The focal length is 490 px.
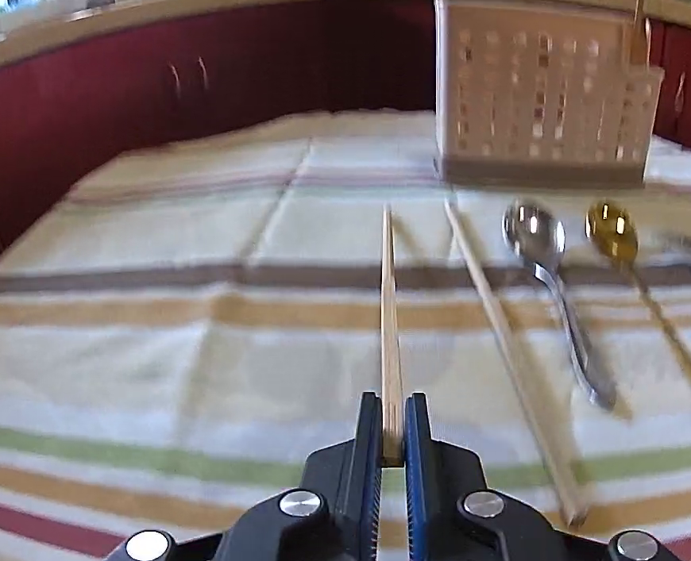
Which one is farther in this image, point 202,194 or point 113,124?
point 113,124

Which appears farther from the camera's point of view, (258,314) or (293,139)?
(293,139)

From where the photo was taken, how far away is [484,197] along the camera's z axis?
1.146 ft

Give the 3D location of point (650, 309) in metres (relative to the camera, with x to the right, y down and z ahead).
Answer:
(0.164, 0.016, 0.228)

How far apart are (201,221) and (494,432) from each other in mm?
258

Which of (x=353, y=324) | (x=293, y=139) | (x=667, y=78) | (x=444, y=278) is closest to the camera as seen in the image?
(x=353, y=324)

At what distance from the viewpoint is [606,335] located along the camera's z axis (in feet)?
0.705

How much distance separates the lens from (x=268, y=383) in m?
0.209

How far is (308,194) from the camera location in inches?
14.67

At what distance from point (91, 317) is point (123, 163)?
29.7cm

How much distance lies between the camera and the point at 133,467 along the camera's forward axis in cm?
17.2

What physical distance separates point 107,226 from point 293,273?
0.185 meters

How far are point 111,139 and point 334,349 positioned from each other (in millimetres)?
675

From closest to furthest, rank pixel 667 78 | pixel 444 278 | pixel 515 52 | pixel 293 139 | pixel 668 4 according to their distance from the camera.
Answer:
pixel 444 278 < pixel 515 52 < pixel 293 139 < pixel 668 4 < pixel 667 78

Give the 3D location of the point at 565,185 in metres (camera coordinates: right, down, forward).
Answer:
(0.173, -0.077, 0.357)

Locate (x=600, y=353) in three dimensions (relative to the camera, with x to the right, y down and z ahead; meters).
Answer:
(0.119, 0.034, 0.206)

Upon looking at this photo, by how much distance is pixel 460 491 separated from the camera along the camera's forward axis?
0.076m

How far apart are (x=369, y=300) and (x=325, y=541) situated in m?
0.188

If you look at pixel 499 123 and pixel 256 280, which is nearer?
pixel 256 280

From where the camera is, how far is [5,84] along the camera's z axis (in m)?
0.537

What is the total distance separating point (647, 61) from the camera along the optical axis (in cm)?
32.7

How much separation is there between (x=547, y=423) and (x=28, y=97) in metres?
0.758

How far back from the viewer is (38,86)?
582mm
